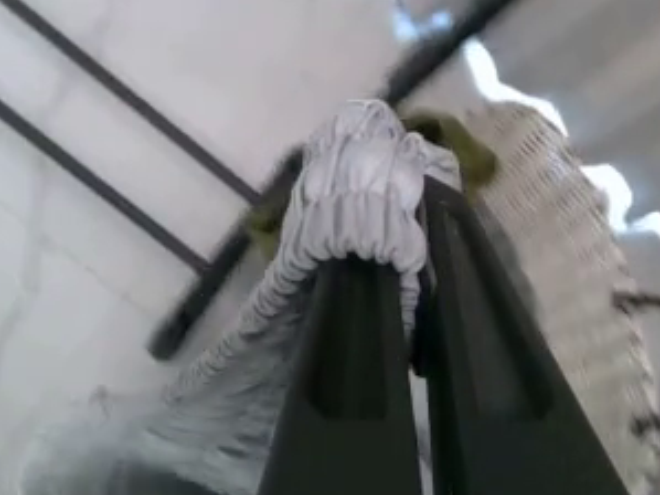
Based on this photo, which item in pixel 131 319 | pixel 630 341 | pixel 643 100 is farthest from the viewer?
pixel 643 100

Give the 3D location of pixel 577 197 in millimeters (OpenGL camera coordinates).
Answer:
(288, 59, -832)

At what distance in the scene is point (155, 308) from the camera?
3.264 feet

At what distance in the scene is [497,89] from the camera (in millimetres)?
1495

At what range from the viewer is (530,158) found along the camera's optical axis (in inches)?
33.76

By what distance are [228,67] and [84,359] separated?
1.761 feet

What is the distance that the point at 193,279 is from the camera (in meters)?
1.034

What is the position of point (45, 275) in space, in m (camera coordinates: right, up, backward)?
(-0.372, -0.035, -0.939)

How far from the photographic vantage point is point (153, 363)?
0.971 meters

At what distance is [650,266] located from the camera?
155.6cm

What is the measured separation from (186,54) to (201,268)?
1.212 feet

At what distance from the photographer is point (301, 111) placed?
4.058 ft

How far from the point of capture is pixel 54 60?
1039mm

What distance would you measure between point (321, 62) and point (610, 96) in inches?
23.38

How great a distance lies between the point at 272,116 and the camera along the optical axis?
1.206 metres

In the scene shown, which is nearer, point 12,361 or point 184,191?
point 12,361

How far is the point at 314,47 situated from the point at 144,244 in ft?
1.684

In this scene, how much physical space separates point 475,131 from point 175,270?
0.479m

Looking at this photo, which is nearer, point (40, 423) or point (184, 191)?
point (40, 423)

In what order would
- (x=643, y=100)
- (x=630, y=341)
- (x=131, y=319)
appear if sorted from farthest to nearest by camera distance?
(x=643, y=100) → (x=131, y=319) → (x=630, y=341)

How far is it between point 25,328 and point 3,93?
1.092 ft

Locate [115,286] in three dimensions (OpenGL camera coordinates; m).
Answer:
(-0.291, -0.051, -0.978)
